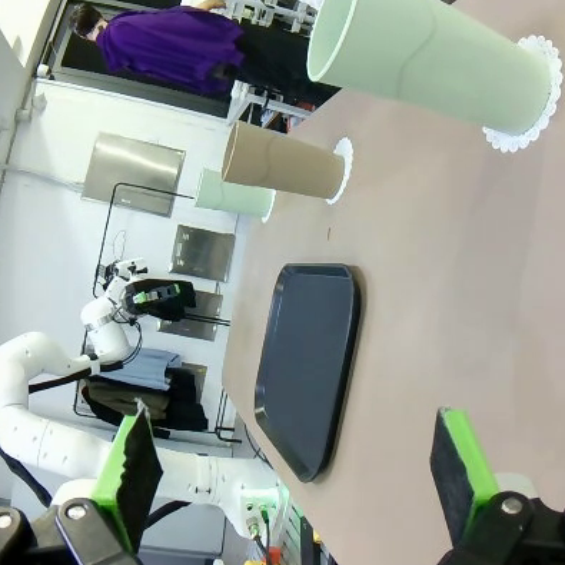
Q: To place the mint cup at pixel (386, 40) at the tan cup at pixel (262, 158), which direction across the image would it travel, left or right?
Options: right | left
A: left
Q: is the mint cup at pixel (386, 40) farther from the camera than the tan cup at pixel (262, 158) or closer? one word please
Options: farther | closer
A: closer
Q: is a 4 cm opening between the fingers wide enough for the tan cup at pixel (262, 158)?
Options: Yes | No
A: No
